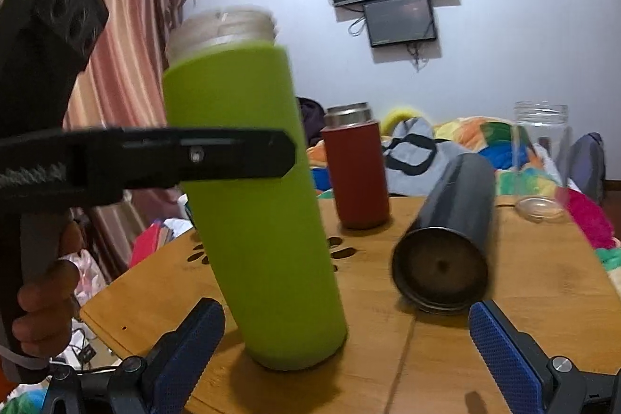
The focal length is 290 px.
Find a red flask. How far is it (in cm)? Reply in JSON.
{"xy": [349, 134], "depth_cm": 26.8}
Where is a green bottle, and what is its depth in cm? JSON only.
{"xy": [229, 74], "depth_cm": 9.2}
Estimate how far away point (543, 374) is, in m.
0.059
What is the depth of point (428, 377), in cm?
13.3
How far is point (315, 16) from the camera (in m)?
1.558
